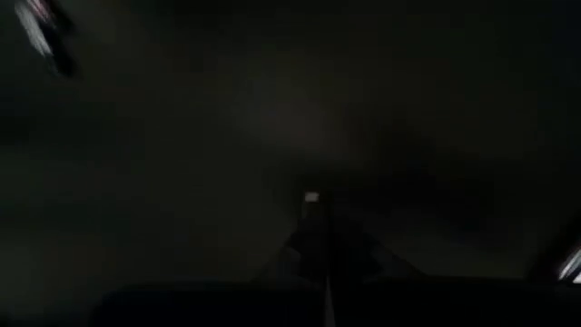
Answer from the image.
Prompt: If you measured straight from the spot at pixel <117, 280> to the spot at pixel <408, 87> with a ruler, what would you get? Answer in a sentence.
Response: As the crow flies, the spot at pixel <117, 280> to the spot at pixel <408, 87> is 8.3 inches.

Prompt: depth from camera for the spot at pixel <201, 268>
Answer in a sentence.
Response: The spot at pixel <201, 268> lies at roughly 6.8 inches from the camera.

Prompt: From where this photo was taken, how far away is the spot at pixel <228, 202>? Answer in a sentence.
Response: Seen from the camera, the spot at pixel <228, 202> lies at a depth of 6.5 inches.

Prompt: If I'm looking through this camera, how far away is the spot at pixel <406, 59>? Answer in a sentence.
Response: The distance between the lens and the spot at pixel <406, 59> is 5.1 inches.

